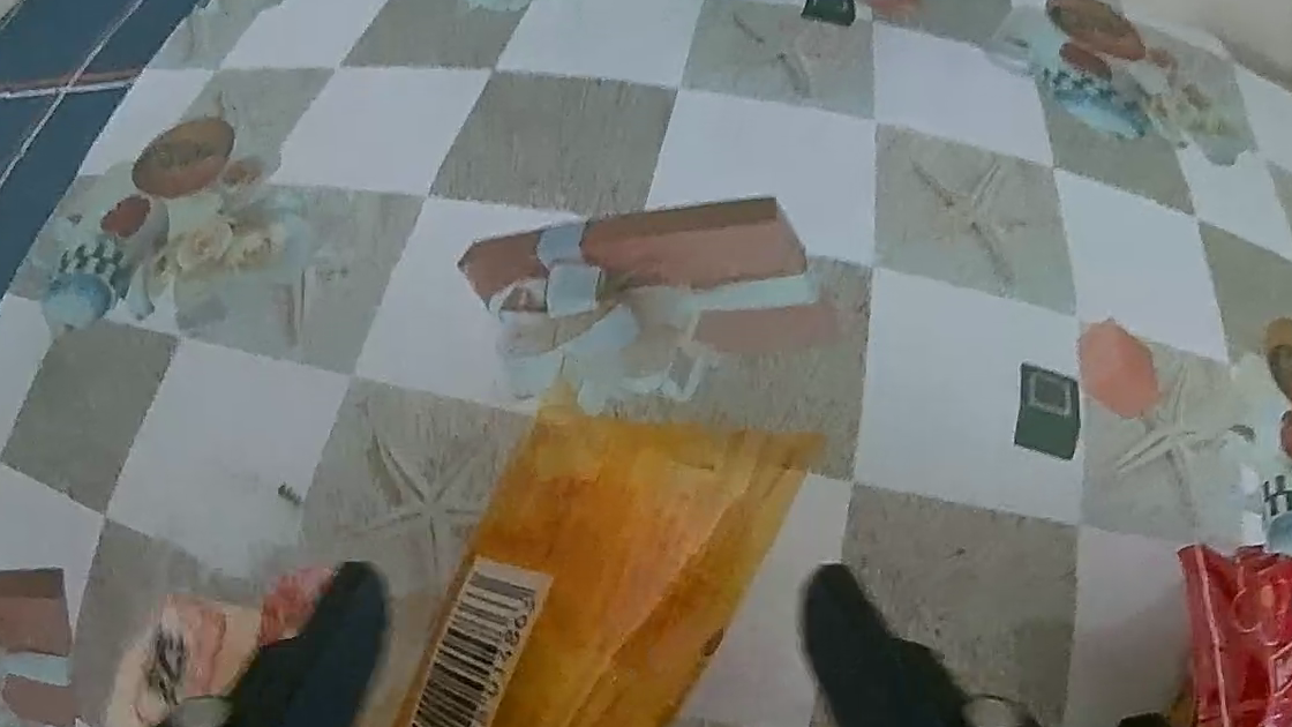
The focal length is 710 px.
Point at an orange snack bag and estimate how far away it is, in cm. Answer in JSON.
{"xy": [621, 542], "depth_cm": 11.9}
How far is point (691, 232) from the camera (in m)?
0.193
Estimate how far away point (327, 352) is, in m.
0.189
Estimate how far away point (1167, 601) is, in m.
0.136
